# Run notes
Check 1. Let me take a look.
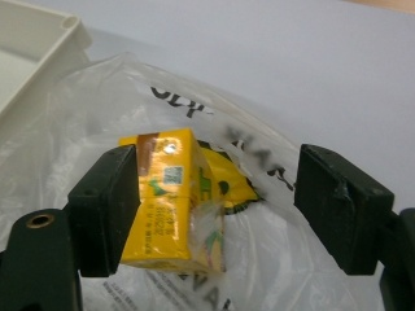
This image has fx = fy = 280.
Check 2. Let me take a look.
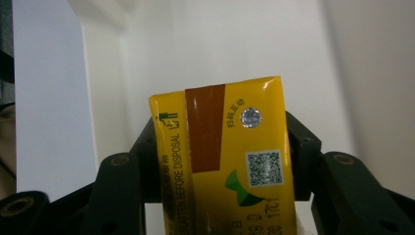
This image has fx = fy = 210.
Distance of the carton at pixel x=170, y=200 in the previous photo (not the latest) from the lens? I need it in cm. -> 12.7
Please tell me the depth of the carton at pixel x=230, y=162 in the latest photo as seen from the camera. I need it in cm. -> 7.1
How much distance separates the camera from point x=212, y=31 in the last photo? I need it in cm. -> 17.6
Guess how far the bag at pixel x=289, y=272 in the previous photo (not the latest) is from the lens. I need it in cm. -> 19.7
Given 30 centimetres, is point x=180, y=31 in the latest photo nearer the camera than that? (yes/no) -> yes
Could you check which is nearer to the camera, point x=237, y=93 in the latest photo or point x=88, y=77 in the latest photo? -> point x=237, y=93 in the latest photo
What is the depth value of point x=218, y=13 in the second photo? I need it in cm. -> 17.6
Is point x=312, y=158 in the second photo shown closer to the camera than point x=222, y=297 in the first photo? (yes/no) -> yes
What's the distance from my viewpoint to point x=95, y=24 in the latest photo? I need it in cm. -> 16.7
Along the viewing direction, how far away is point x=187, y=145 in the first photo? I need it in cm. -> 13.9
